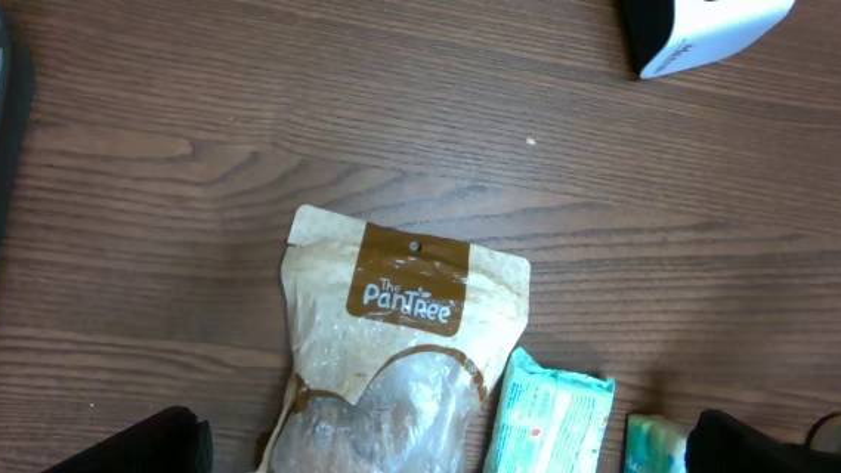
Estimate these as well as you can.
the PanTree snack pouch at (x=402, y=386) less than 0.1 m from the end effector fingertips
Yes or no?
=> no
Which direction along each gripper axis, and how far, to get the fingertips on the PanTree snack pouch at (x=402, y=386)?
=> left: 0.018 m; down: 0.116 m; forward: 0.152 m
